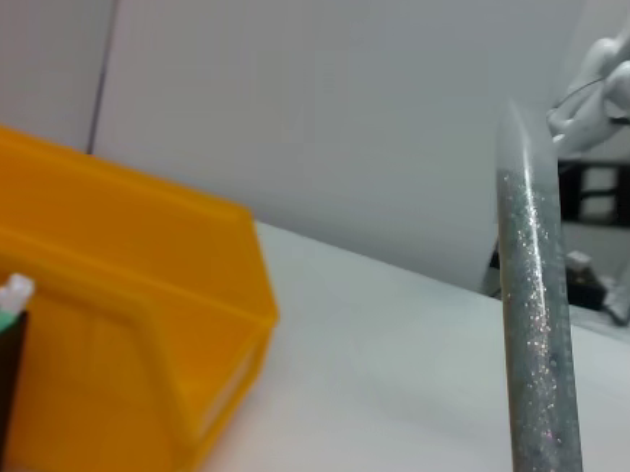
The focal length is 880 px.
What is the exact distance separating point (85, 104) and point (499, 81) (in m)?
0.383

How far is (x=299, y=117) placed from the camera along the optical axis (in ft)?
2.688

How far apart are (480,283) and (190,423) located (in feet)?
1.576

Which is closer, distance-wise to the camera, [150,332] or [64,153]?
[150,332]

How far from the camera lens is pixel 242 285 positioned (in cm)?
52.0

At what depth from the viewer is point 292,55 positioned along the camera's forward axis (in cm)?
80.1

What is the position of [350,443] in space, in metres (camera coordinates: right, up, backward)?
(0.022, -0.126, -0.537)

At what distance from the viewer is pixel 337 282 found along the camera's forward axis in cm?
74.3

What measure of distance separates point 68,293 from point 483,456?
11.53 inches

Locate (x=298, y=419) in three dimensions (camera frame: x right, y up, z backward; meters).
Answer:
(-0.010, -0.113, -0.546)

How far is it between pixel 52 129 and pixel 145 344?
17.28 inches

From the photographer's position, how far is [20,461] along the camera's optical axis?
446 millimetres

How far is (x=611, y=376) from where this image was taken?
2.321 feet

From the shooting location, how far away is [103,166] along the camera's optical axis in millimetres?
522

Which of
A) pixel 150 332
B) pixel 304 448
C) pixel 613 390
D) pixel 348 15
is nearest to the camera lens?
pixel 150 332

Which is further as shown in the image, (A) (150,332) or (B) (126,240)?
(B) (126,240)

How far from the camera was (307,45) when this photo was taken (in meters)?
0.795

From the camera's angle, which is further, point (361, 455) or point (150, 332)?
point (361, 455)

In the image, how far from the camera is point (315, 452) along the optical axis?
1.704 feet

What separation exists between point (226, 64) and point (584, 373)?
41.7cm

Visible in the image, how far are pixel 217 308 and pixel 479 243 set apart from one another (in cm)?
37.3

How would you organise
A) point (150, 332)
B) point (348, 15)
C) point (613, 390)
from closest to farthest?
point (150, 332), point (613, 390), point (348, 15)

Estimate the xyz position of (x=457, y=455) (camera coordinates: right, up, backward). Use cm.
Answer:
(8.9, -13.7, -55.3)
